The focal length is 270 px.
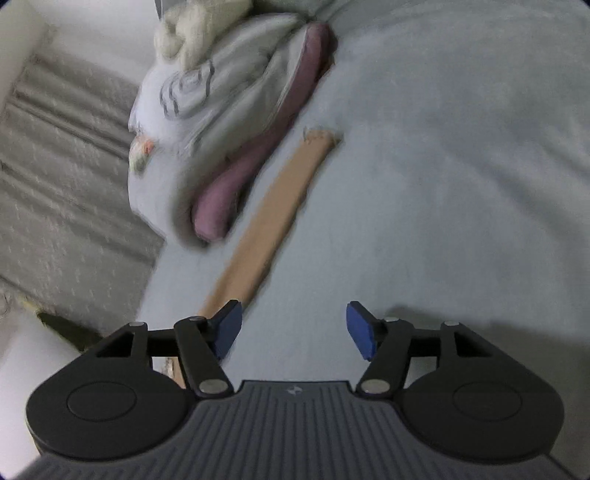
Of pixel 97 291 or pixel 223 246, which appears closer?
pixel 223 246

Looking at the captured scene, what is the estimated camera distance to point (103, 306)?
2191 millimetres

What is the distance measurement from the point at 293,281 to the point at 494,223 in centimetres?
19.7

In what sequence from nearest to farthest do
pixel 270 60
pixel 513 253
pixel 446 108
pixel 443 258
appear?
pixel 513 253, pixel 443 258, pixel 446 108, pixel 270 60

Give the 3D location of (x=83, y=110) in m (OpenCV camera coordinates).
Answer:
(-1.867, -1.145, 1.657)

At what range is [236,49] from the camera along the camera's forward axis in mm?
432

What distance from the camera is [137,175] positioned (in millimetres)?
617

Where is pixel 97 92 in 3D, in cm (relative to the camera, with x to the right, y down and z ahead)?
(-177.6, -132.8, 168.3)

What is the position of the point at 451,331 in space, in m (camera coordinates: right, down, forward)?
(0.052, 0.030, 0.080)

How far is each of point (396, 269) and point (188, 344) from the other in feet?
0.484

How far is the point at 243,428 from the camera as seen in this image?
0.043 m

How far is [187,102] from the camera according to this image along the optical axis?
1.456 feet

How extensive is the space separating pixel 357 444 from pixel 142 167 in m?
0.711

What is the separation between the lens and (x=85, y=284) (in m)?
2.068

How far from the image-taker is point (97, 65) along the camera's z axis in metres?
1.613

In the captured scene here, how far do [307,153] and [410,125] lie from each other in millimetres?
148

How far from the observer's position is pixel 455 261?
145mm

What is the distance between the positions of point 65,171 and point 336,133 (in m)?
2.575

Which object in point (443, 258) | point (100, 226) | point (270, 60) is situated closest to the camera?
point (443, 258)

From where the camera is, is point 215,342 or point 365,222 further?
point 365,222

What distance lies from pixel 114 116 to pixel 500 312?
104.80 inches

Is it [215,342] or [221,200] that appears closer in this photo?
[215,342]

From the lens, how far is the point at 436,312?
144 mm
